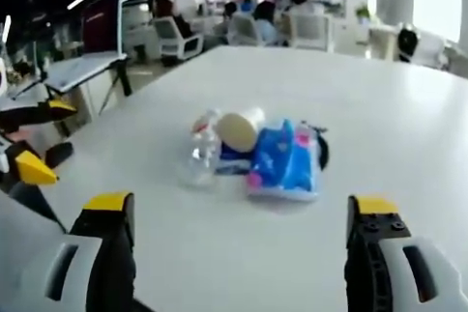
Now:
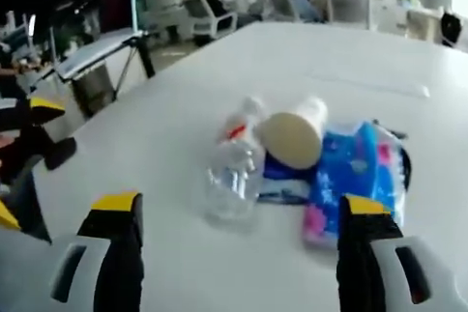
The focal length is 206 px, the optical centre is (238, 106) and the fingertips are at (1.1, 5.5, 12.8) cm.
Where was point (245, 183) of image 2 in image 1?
[208, 161]
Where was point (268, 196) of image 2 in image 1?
[223, 170]
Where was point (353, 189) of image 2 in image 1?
[279, 160]
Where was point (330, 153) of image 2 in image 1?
[264, 140]
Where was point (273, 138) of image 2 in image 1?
[225, 131]
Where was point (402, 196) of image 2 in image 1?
[319, 167]
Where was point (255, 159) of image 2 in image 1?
[214, 146]
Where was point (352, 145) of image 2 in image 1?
[279, 134]
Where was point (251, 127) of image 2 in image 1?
[211, 125]
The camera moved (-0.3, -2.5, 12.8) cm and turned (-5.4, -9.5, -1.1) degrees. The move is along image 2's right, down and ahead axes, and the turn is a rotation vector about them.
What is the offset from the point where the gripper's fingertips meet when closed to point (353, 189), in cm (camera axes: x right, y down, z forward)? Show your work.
Same point in image 1: (279, 160)
Lens distortion: too large to triangulate
Depth by eye ~ 16.7 cm
Right of the camera ~ 11.3 cm
Down from the camera ~ 8.2 cm
From the fingertips = (right, down, depth) - fingertips = (11.3, 8.2, 16.7) - (1.1, 5.5, 12.8) = (10.2, 2.7, 3.9) cm
Between the fingers? no
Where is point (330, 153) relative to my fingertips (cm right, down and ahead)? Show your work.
Same point in image 1: (264, 140)
Lens distortion: too large to triangulate
Depth by eye ~ 20.9 cm
Right of the camera ~ 10.3 cm
Down from the camera ~ 5.2 cm
From the fingertips = (right, down, depth) - fingertips = (10.3, 5.2, 20.9) - (1.1, 5.5, 12.8) = (9.2, -0.3, 8.1) cm
Between the fingers? no
